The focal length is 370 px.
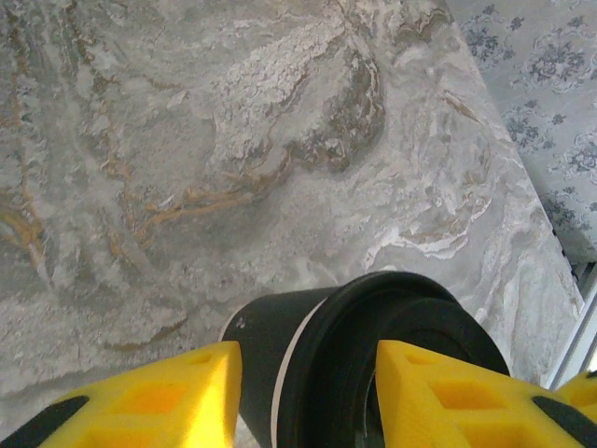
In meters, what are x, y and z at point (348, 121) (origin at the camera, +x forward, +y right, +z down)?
(0.268, 0.033, -0.075)

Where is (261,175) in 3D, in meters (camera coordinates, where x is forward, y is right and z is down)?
(0.227, -0.026, -0.030)

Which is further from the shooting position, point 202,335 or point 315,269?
point 315,269

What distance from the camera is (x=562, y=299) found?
1.281 ft

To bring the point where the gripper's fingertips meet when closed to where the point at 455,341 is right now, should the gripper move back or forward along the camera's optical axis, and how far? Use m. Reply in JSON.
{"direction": "forward", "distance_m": 0.026}

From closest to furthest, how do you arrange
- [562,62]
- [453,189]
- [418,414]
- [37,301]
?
1. [418,414]
2. [37,301]
3. [453,189]
4. [562,62]

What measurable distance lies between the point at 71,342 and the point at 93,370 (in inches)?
0.66

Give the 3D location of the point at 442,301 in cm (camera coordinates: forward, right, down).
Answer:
(11.7, 4.5, 2.5)

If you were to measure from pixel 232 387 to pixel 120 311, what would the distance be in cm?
12.0

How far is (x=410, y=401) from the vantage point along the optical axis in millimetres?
64

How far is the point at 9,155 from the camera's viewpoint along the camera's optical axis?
0.539ft

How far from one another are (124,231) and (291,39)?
169 mm

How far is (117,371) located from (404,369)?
0.156m

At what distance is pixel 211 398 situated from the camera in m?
0.068

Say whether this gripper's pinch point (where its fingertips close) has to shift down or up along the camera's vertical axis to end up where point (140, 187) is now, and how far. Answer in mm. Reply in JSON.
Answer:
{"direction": "up", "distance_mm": 55}

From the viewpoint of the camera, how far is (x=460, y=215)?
1.050ft

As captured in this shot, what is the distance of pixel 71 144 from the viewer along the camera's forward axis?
6.98 inches

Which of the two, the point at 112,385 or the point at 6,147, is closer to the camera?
the point at 112,385

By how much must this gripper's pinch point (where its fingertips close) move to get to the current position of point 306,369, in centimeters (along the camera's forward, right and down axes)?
(0.5, 0.0, 0.4)

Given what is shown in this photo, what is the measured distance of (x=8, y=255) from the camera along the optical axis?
160mm

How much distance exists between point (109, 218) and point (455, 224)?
26.4cm

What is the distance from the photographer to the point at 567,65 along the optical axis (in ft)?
1.245

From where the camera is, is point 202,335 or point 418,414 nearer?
point 418,414

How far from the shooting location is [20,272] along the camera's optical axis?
0.528ft

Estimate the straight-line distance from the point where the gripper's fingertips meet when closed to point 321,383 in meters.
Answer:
0.010

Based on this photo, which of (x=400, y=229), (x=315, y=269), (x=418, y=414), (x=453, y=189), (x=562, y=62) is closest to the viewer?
(x=418, y=414)

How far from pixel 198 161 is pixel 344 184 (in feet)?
0.337
